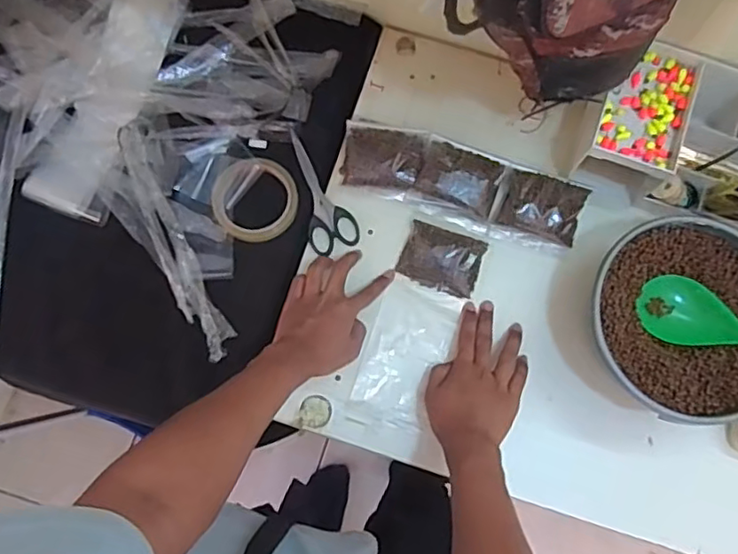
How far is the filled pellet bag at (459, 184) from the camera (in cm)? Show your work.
Edge pixels: (420, 170), (495, 199)
Actual size ≈ 9.2 cm
Size in pixels = √((495 - 420)² + (199 - 170)²) = 80 px
Focal length ≈ 610 px
Distance from the camera = focal length × actual size / size in pixels = 610 × 9.2 / 80 = 70.2 cm
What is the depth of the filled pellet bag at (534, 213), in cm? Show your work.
Edge pixels: (500, 199), (578, 222)
Actual size ≈ 9.3 cm
Size in pixels = √((578 - 500)² + (222 - 199)²) = 81 px
Distance from the camera = focal length × actual size / size in pixels = 610 × 9.3 / 81 = 70.0 cm
